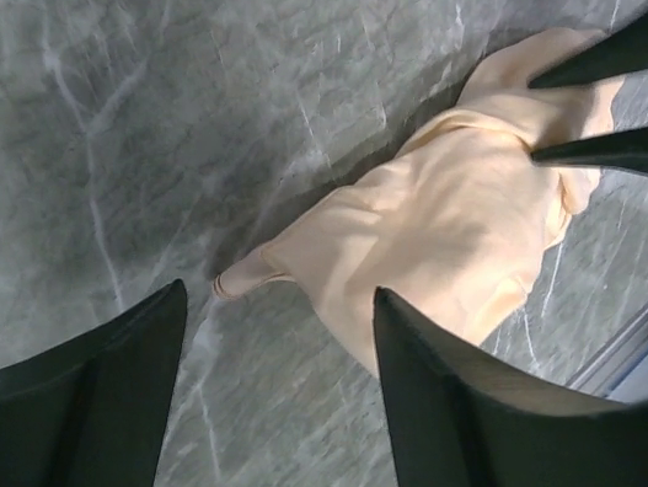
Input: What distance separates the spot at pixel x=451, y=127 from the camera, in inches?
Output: Depth: 7.8 inches.
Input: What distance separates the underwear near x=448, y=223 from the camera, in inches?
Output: Depth: 7.2 inches.
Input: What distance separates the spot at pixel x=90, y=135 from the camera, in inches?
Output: Depth: 5.8 inches.
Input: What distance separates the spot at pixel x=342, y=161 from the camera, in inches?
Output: Depth: 8.1 inches.
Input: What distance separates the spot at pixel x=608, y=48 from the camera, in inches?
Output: Depth: 6.6 inches.
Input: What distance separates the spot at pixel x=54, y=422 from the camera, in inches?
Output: Depth: 2.7 inches.
